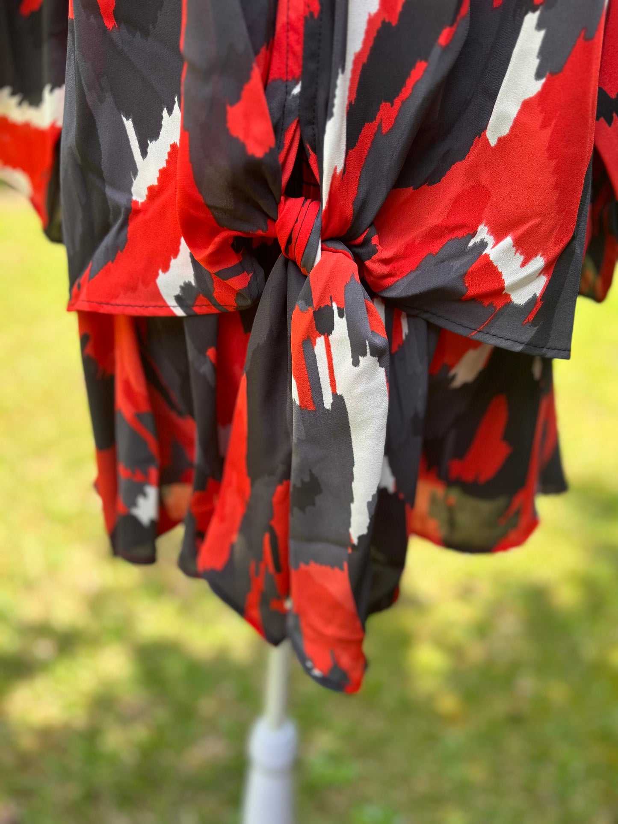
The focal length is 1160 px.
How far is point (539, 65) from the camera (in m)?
0.89
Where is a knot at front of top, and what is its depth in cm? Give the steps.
Location: (300, 231)
Edges: (296, 198), (306, 274)
Span in the image = sqrt((306 - 296)^2 + (274 - 198)^2) = 77 px
Real span: about 6.2 cm
Depth = focal length * real span / span in the image = 1160 * 6.2 / 77 = 93.4 cm
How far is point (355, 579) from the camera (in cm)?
100.3
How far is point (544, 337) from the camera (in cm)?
95.6
